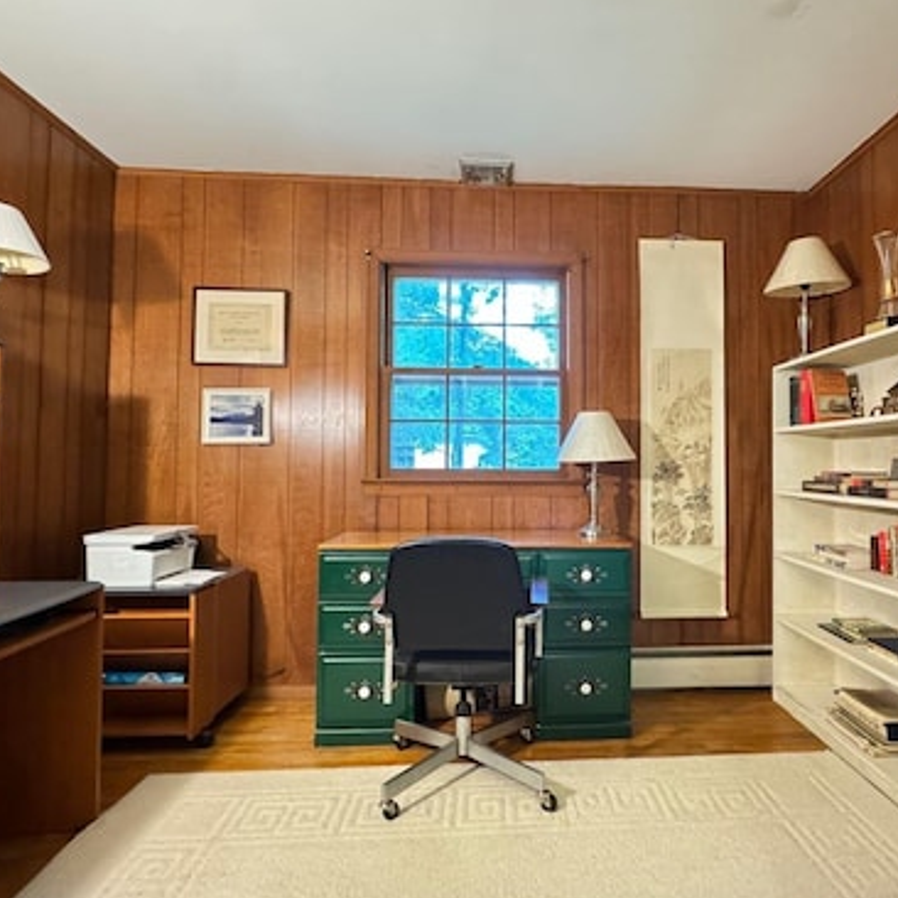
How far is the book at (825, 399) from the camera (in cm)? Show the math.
Endpoints: (825, 367), (825, 422)
Physical span ≈ 23.9 cm
Span in pixels = 422 − 367 = 55 px
Focal length ≈ 610 px
Depth = focal length × physical span / span in pixels = 610 × 23.9 / 55 = 265.1 cm
